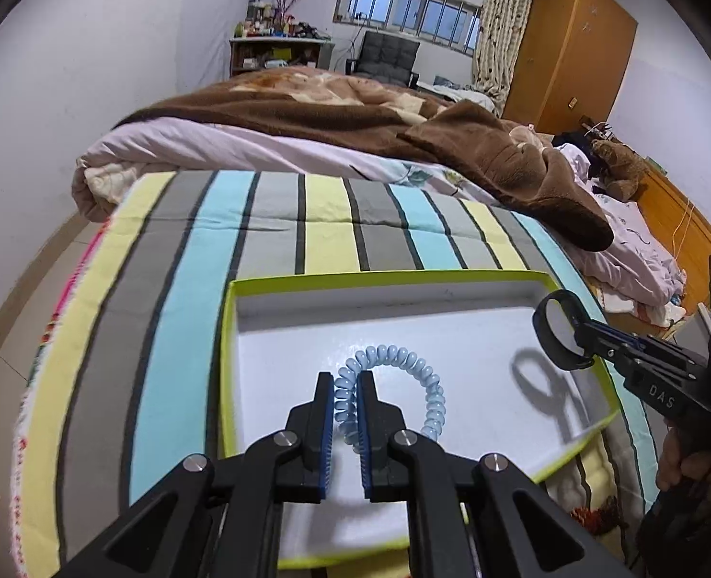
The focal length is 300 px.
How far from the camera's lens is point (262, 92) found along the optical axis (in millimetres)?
580

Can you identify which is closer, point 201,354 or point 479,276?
point 201,354

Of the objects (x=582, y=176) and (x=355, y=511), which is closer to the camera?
(x=355, y=511)

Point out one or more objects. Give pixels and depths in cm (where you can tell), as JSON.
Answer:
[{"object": "brown blanket", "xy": [348, 114], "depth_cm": 60.3}, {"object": "pale blue coil bracelet", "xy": [413, 365]}, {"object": "lime-green tray", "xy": [386, 278], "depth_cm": 19.7}, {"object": "band", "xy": [559, 332]}, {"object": "striped cloth", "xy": [180, 272], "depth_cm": 19.8}]

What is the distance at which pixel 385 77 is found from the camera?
185.6 cm

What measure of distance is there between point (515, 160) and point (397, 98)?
0.55m

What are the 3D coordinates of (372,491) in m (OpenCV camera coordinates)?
(0.005, 0.051, 0.061)

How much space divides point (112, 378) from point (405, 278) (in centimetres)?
20.8

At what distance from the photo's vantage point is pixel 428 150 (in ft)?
1.80

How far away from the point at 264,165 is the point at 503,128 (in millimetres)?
633

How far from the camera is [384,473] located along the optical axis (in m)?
0.07

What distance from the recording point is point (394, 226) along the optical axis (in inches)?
11.38

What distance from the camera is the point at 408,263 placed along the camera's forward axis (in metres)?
0.26

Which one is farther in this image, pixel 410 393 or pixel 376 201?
pixel 376 201

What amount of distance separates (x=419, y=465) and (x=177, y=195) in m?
0.31

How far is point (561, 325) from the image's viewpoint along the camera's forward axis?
0.18 metres

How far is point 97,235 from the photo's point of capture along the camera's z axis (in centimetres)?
20.3

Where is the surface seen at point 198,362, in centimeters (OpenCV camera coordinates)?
(-9.5, 4.4, 15.6)
